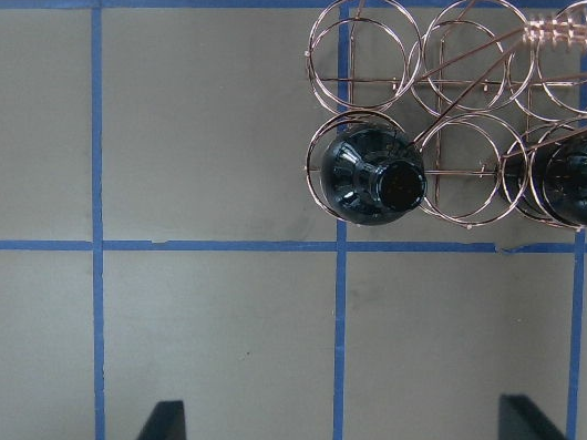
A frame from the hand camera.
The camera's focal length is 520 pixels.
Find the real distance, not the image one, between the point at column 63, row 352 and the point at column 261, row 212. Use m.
roughly 0.248 m
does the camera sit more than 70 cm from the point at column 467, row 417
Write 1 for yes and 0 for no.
0
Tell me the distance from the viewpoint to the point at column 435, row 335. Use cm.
roughly 51.6 cm
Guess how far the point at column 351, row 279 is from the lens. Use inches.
roughly 20.3 in
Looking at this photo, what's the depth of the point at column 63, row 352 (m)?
roughly 0.527 m
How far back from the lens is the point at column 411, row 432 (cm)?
roughly 52.3 cm
